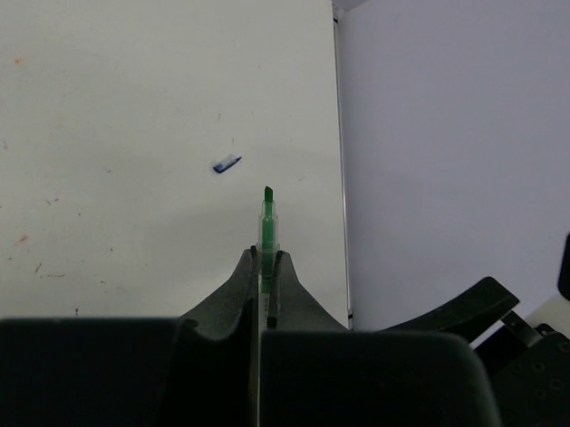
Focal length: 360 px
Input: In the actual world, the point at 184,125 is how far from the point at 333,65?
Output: They're about 15.2 inches apart.
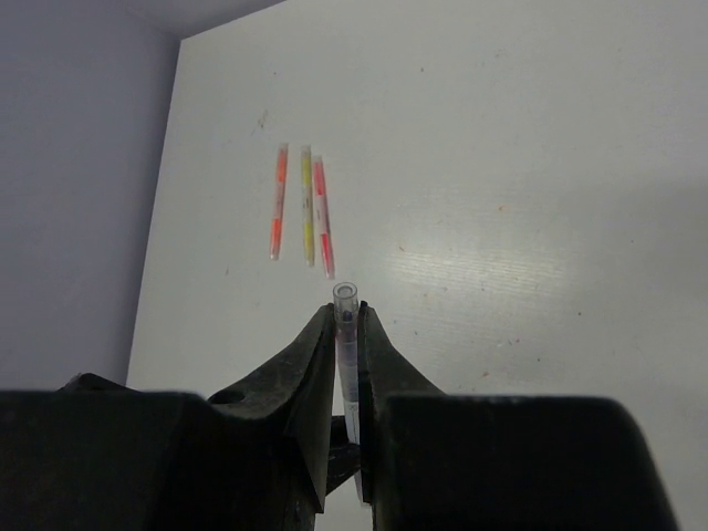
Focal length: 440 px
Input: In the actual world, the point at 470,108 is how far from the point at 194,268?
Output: They're about 17.9 inches apart.
